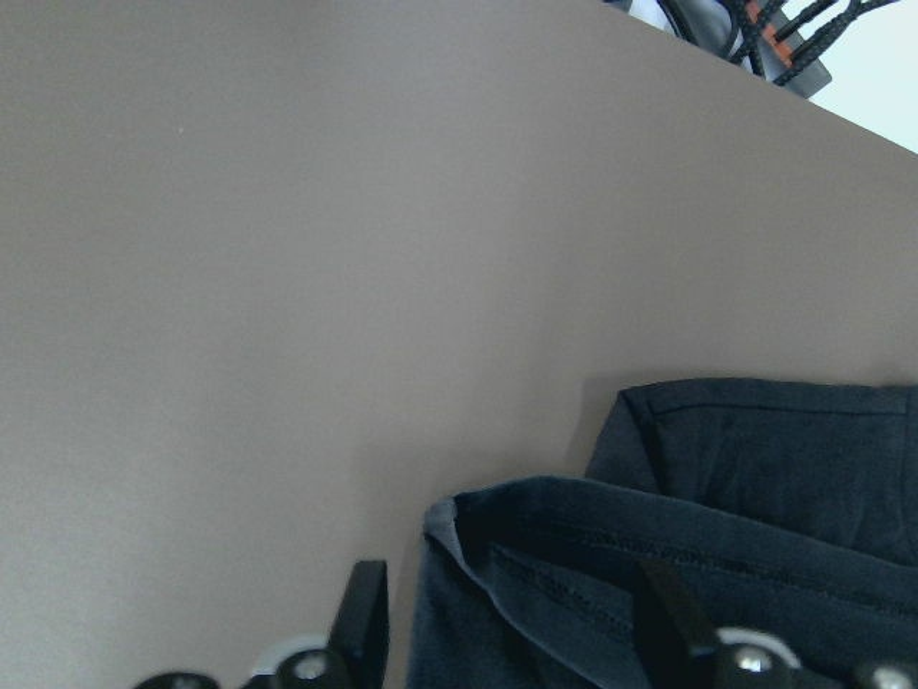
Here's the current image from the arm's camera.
**how far in front of the tool tip is the fabric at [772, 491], along the approach
No need to be exact.**
11 cm

**I need to line up with the fabric. How far sideways? No need to be exact.**
11 cm right

